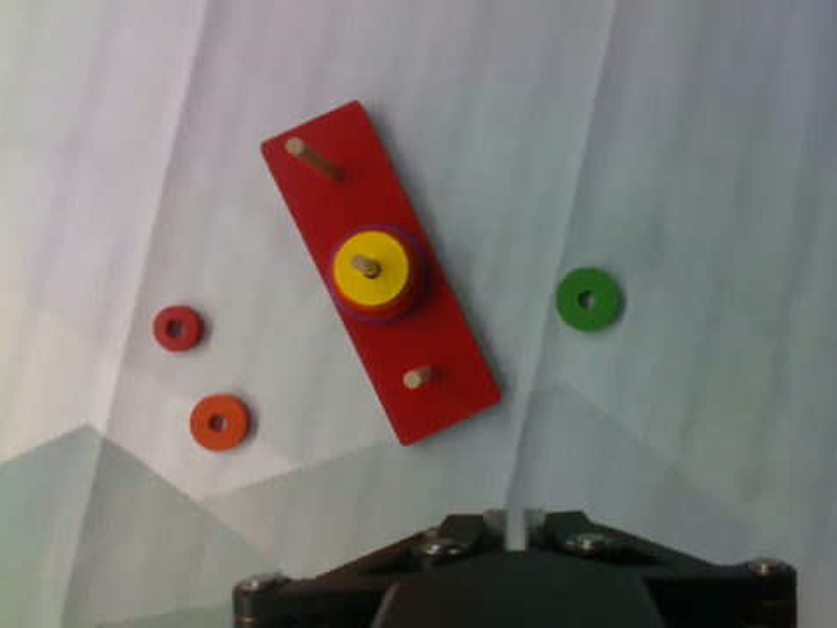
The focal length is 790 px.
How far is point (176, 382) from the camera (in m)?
0.42
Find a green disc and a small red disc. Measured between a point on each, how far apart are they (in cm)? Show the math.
Green disc: at (588, 299), depth ≈ 42.3 cm
Small red disc: at (178, 325), depth ≈ 42.3 cm
Difference in the image plane ≈ 22.0 cm
Depth difference = 42.3 − 42.3 = 0.0 cm
Straight-line distance = √(difference in the image plane² + depth difference²) = √(22.0² + 0.0²) = 22.0 cm
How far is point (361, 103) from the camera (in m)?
0.43
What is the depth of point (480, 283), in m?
0.42
